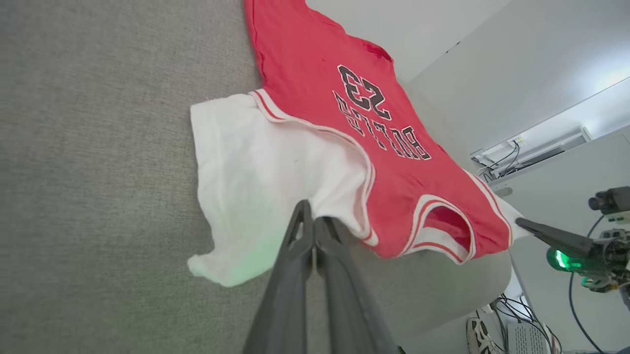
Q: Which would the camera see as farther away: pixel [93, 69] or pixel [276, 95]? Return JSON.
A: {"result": "pixel [276, 95]"}
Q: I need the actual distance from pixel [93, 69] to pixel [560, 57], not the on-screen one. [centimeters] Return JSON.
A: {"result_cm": 140.9}
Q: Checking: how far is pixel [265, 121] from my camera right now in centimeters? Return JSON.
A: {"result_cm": 18.4}
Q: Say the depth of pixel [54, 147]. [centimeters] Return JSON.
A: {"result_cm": 12.9}
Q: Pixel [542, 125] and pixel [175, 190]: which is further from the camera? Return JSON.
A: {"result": "pixel [542, 125]"}
